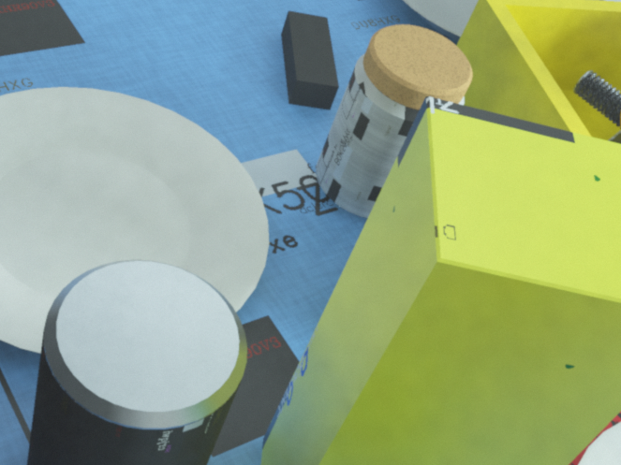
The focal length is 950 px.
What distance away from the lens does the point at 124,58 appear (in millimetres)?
610

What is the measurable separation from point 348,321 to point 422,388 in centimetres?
4.8

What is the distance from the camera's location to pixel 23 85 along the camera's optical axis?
568mm

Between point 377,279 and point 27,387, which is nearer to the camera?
point 377,279

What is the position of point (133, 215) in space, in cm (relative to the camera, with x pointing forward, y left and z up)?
(51.8, 9.7, 0.9)

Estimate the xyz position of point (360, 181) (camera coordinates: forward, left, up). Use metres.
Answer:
(0.546, -0.028, 0.029)

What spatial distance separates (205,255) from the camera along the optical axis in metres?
0.507

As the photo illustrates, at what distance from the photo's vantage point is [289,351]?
1.611 ft

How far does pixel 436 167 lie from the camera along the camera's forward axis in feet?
0.908

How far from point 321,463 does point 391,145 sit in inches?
9.26

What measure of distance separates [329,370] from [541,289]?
110mm

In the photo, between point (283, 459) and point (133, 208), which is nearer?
point (283, 459)

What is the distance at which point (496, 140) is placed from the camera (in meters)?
0.293

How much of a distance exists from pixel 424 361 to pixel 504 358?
0.076 ft

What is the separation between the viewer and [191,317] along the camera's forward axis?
35.0cm

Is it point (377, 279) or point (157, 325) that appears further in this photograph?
point (157, 325)

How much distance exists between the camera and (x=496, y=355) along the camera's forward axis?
28.0 cm
